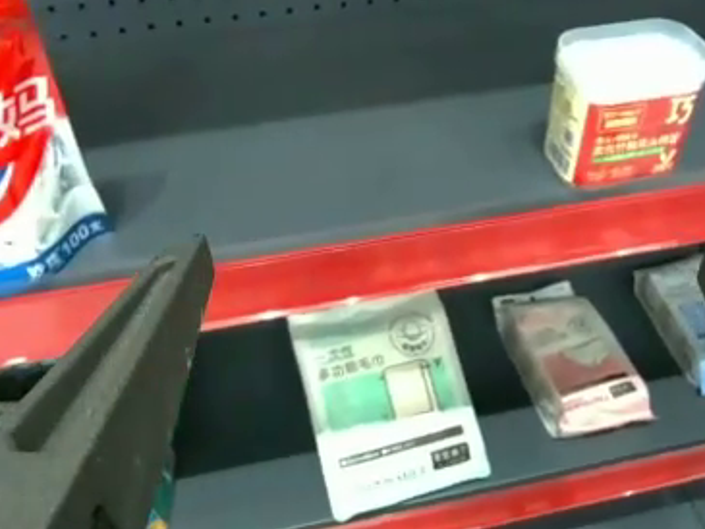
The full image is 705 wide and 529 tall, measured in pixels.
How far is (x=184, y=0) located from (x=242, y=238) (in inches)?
11.85

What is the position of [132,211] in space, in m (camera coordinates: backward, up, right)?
(-0.420, 0.033, -0.138)

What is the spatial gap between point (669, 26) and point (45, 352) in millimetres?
427

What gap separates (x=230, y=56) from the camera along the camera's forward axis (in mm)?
562

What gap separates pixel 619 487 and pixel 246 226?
0.55 meters

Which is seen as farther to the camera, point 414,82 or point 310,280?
point 414,82

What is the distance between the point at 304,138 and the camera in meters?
0.47

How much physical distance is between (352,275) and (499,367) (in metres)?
0.45

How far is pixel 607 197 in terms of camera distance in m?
0.39

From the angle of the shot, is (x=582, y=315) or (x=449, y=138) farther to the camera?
(x=582, y=315)

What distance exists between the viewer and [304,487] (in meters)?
0.68

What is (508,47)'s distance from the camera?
0.54 meters

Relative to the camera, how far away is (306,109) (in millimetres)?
494

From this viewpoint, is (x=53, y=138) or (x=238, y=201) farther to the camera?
(x=238, y=201)

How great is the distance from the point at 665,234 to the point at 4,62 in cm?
38.7

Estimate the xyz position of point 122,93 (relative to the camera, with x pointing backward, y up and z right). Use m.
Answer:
(-0.532, 0.136, -0.181)

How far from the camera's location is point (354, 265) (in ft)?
1.28

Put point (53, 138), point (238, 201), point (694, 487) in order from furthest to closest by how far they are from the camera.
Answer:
point (694, 487) > point (238, 201) > point (53, 138)

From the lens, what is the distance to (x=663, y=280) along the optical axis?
0.81m

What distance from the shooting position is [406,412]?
26.29 inches

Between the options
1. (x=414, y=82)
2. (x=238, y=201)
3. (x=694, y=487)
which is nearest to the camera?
(x=238, y=201)

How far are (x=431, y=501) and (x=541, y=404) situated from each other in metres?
0.18

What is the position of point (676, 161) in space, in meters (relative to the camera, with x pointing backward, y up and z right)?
(-0.399, 0.068, 0.213)
